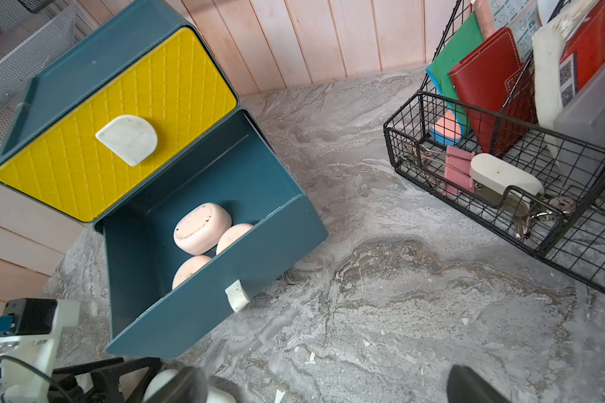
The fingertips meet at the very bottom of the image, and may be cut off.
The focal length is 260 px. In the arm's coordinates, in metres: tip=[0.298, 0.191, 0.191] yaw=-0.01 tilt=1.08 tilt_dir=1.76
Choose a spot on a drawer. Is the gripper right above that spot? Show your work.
Drawer: pixel (229, 170)
Going straight down, the gripper lands at: (400, 402)
Offset right in the image ≈ -0.167 m
Offset up in the image ≈ 0.229 m
Image right, in the arm's axes = (cos(yaw), sin(yaw)) = (cos(-0.01), sin(-0.01)) = (1.000, -0.010)
Image up, in the arm's axes = (-sin(yaw), cos(yaw)) = (0.010, 1.000)
Move = offset right · image right + offset up · image up = -0.167 · (1.000, -0.010) + 0.229 · (0.010, 1.000) = (-0.165, 0.231) m
Goal = tip + move = (0.298, 0.191) + (-0.165, 0.231) = (0.133, 0.422) m
Distance to move = √((-0.165)² + 0.231²) = 0.284 m
Lined up (within 0.02 m)? 0.284 ≥ 0.02, so no
